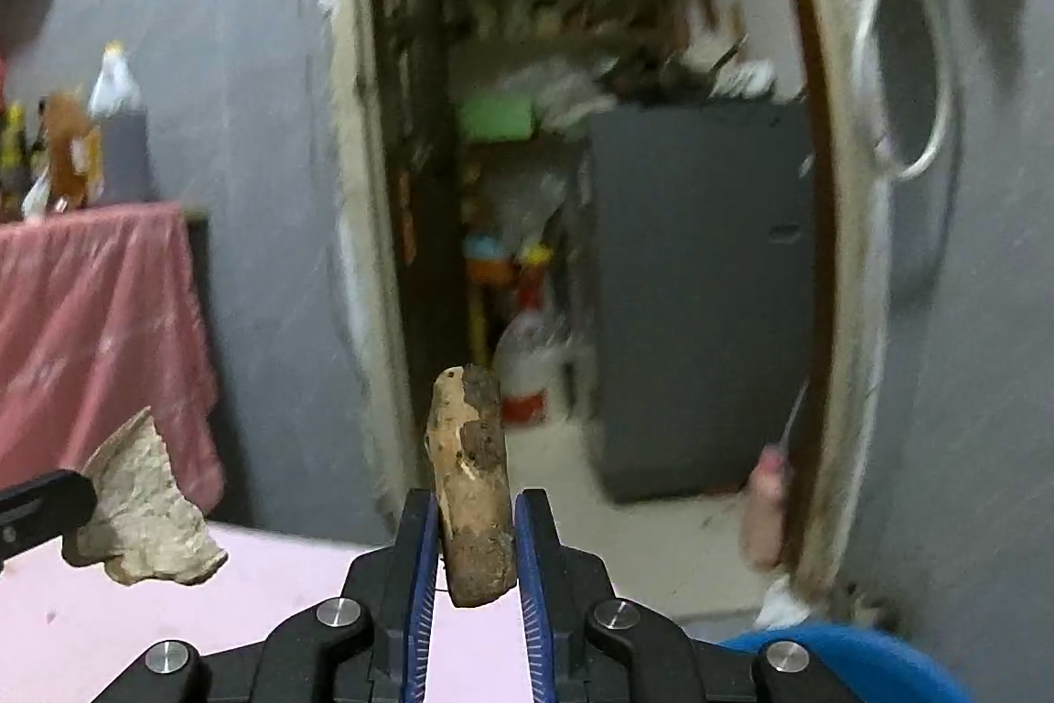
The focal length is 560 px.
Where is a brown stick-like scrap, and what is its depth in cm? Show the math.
Position in the image: (471, 481)
Edge pixels: (434, 491), (507, 479)
Size in pixels = √((507 − 434)² + (491 − 479)²) = 74 px
True size ≈ 1.7 cm
Depth = focal length × true size ÷ size in pixels = 560 × 1.7 ÷ 74 = 12.9 cm
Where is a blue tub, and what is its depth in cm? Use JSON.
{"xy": [886, 692], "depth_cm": 28.6}
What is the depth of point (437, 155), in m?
1.472
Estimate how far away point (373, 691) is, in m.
0.063
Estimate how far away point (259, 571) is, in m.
0.331
